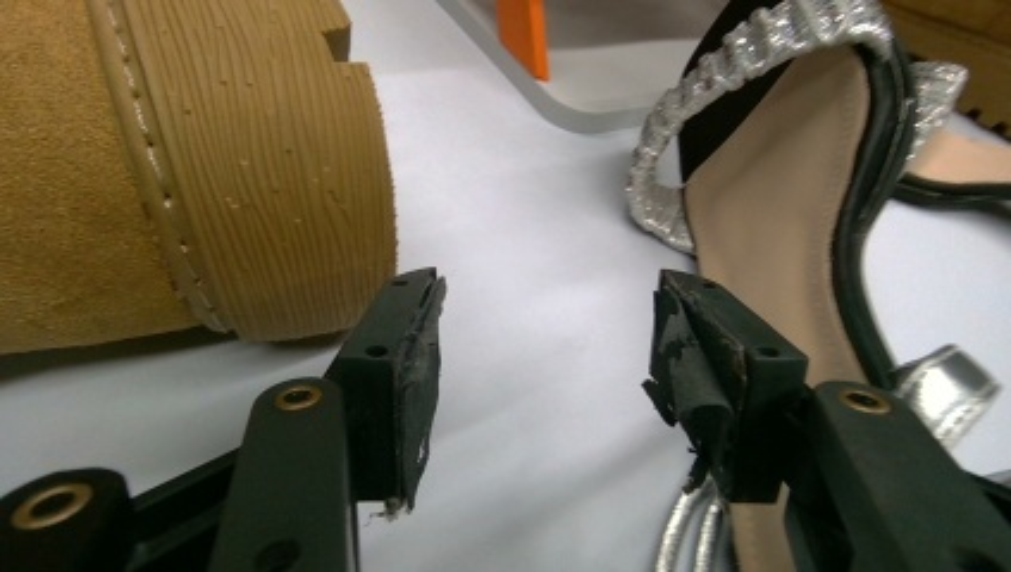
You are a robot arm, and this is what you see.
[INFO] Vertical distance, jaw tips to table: 5.1 centimetres
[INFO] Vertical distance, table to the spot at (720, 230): 2.0 centimetres
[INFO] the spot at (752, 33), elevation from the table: 8.2 centimetres
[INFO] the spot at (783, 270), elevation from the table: 3.6 centimetres
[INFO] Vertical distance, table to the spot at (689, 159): 2.3 centimetres
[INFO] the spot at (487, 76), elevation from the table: 0.0 centimetres
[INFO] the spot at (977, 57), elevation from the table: 3.3 centimetres
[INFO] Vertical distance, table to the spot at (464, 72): 0.0 centimetres
